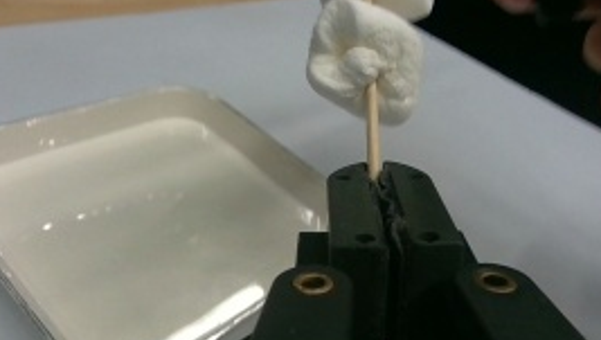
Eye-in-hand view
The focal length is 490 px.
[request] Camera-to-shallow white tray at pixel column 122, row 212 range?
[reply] 239 millimetres
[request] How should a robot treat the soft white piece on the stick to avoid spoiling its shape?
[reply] Move it gently by its stick and avoid squeezing or knocking the soft piece.
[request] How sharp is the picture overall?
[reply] Slightly soft and grainy
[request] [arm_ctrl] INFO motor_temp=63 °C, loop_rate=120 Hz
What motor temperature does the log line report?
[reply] The log line reports a motor temperature of 63 °C.
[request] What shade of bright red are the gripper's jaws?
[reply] They're black, not red.
